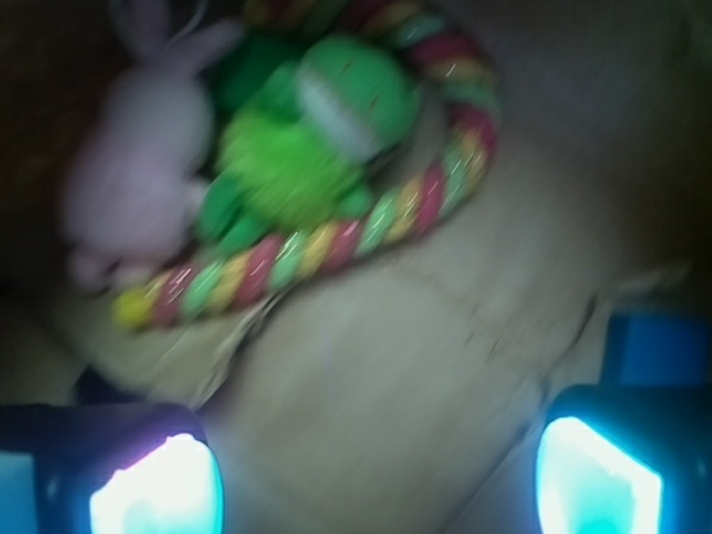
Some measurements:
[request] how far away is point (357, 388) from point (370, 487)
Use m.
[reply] 0.037 meters.
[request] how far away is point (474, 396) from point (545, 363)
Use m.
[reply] 0.031 meters.
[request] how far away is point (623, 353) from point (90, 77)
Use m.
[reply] 0.220 meters.
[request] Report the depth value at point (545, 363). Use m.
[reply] 0.165 meters.
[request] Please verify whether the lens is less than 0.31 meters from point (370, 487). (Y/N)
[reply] Y.
